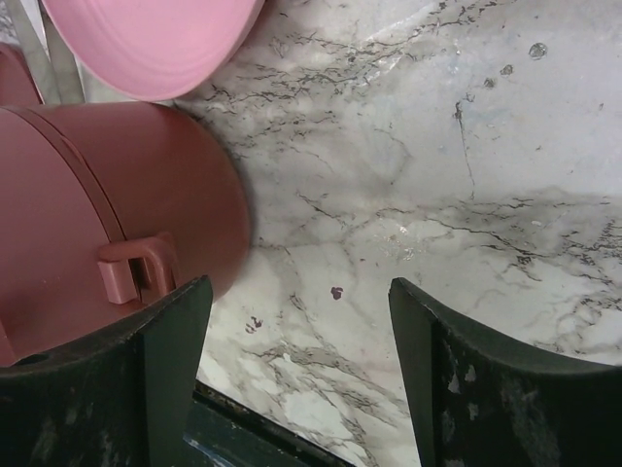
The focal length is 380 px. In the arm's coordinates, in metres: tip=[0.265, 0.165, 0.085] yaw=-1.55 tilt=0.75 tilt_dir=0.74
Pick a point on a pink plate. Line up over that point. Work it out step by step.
Pink plate: at (152, 49)
Going straight down, the gripper lands at: (373, 233)
Gap right in the picture ≈ -0.147 m
Gap up in the picture ≈ 0.103 m
Picture right, in the arm's axes = (cos(yaw), sin(yaw)) = (cos(-1.55), sin(-1.55)) = (0.021, -1.000)
Picture up, in the arm's axes = (-sin(yaw), cos(yaw)) = (1.000, 0.021)
Move = gap right × picture right + gap up × picture up = -0.147 × (0.021, -1.000) + 0.103 × (1.000, 0.021) = (0.100, 0.149) m
New position = tip + move = (0.265, 0.165) + (0.100, 0.149) = (0.365, 0.314) m
Distance to move = √(0.100² + 0.149²) = 0.179 m
Already lined up (within 0.02 m)? 0.179 ≥ 0.02, so no
